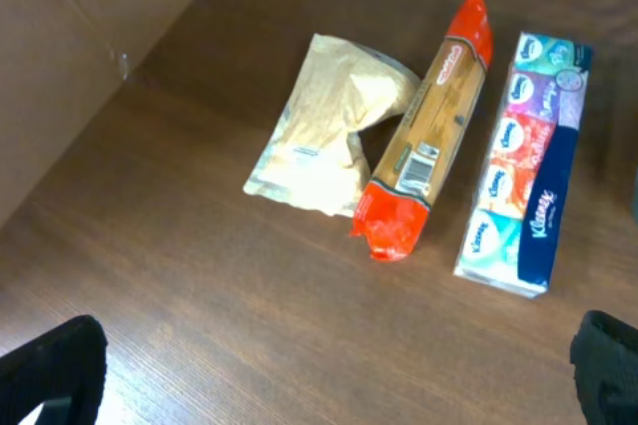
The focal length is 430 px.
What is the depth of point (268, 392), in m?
0.388
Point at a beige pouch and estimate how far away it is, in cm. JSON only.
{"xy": [356, 86], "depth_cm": 46.8}
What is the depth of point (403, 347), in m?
0.390
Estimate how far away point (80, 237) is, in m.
0.485
